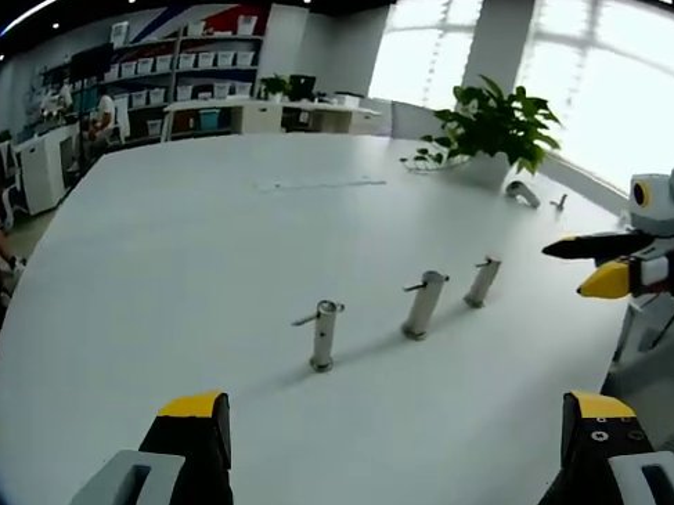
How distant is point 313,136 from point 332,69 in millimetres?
4702

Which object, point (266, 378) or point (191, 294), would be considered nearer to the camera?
point (266, 378)

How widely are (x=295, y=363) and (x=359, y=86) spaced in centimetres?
481.7

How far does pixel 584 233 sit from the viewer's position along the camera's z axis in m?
0.660

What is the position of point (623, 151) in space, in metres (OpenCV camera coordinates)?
(2.065, -0.829, 1.288)

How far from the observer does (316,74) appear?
494.1cm

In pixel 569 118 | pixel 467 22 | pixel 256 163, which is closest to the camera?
pixel 256 163

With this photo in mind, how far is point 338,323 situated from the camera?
0.871ft

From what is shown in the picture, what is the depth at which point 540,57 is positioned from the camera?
168.4 centimetres

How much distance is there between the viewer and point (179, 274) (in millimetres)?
294

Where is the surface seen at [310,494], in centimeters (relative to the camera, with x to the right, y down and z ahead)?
(-2.4, 14.4, 13.2)

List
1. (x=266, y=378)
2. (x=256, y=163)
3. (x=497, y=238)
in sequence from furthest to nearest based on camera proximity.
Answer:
(x=256, y=163)
(x=497, y=238)
(x=266, y=378)

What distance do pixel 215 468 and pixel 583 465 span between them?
105mm

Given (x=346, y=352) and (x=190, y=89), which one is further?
(x=190, y=89)

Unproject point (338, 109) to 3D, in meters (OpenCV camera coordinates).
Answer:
(-0.039, -1.645, 3.112)

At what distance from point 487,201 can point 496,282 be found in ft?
1.393

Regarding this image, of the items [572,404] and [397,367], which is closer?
[572,404]

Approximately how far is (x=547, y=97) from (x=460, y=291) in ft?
8.335

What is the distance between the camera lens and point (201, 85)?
155.36 inches

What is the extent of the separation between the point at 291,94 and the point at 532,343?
3766 mm

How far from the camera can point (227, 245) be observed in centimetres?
35.3

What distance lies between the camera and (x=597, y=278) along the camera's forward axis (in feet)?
0.540

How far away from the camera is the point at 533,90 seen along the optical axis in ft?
6.051
